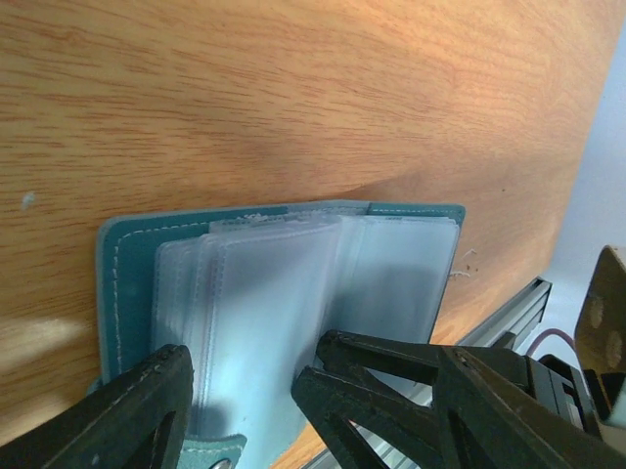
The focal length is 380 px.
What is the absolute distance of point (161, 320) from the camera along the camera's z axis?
96mm

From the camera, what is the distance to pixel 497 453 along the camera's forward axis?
6.7 cm

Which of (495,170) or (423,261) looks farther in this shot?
(495,170)

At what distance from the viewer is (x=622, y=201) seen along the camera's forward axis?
0.519 m

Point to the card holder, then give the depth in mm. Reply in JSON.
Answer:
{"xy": [132, 259], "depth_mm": 91}

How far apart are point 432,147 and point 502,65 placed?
0.088 meters

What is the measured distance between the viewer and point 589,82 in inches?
16.68

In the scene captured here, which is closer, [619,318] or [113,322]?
[113,322]

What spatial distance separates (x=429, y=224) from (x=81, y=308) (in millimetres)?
142

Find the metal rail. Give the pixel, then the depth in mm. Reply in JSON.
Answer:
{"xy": [509, 313], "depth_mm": 444}

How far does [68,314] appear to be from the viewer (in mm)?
88

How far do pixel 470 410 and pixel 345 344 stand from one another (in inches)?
3.24

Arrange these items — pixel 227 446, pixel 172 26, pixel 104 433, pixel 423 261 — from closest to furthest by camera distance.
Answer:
pixel 104 433 → pixel 172 26 → pixel 227 446 → pixel 423 261

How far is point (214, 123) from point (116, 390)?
6.8 cm

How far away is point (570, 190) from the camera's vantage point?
52.7 centimetres

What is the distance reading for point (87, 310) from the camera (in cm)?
9.1

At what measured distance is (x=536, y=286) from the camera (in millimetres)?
584

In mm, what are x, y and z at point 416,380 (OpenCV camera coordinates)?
(42, 59, 151)

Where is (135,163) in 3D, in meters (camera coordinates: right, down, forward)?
(-0.041, -0.016, 0.090)
